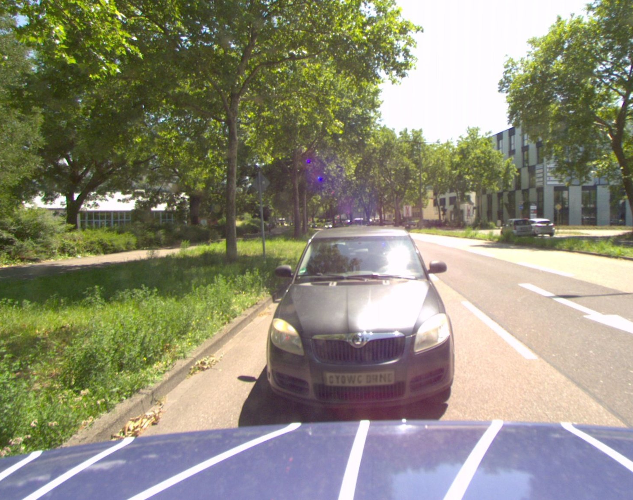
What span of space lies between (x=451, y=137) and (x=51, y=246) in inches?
2378

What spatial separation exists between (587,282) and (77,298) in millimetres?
11228

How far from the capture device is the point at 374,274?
15.9 ft

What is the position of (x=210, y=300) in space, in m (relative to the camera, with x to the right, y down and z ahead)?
(-1.66, 0.80, 6.84)

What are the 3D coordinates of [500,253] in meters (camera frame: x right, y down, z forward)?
(8.42, 0.18, 16.77)

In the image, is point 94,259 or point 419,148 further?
point 419,148

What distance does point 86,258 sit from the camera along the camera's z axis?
60.8 feet

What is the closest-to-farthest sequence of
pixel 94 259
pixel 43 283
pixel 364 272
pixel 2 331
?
pixel 364 272 → pixel 2 331 → pixel 43 283 → pixel 94 259

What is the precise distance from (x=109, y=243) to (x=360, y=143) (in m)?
18.6

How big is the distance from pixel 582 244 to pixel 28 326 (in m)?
18.3

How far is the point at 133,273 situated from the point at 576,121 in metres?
27.7

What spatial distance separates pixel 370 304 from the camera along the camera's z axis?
11.6 feet

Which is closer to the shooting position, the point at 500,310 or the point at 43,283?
the point at 500,310

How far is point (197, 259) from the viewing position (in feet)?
53.9

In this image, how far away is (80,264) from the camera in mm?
16354

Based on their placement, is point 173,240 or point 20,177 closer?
point 20,177

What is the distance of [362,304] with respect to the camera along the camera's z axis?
3.55 metres

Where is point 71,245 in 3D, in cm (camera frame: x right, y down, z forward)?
(-1026, -28, 1848)

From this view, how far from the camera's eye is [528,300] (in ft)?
24.4

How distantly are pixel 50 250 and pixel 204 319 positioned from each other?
14.6 meters

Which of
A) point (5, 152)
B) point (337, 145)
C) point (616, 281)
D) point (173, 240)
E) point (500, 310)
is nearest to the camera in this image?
point (500, 310)

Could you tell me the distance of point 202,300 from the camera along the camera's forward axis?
24.5 ft

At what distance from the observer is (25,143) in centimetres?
1605
